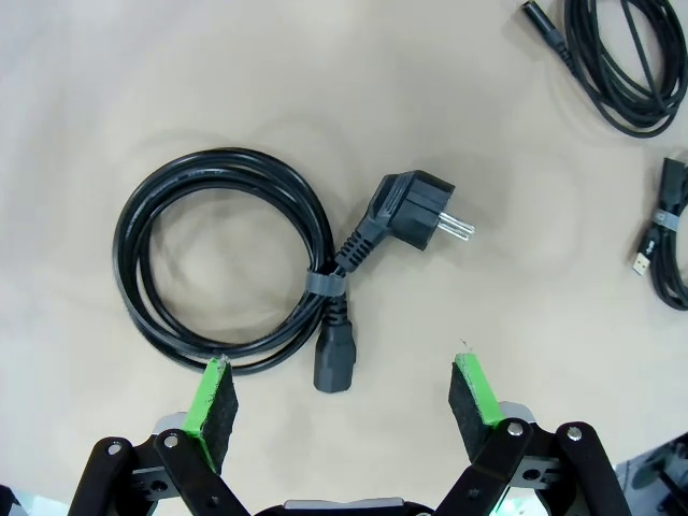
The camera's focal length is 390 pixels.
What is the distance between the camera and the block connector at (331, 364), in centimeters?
approx. 21.3 centimeters
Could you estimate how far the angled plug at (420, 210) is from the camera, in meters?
approx. 0.182 meters
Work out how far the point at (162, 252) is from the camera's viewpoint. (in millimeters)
approx. 212 millimeters
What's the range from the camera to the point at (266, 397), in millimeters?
approx. 239 millimeters
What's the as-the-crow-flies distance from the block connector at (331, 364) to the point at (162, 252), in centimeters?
approx. 11.8 centimeters
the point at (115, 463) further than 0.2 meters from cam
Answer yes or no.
no
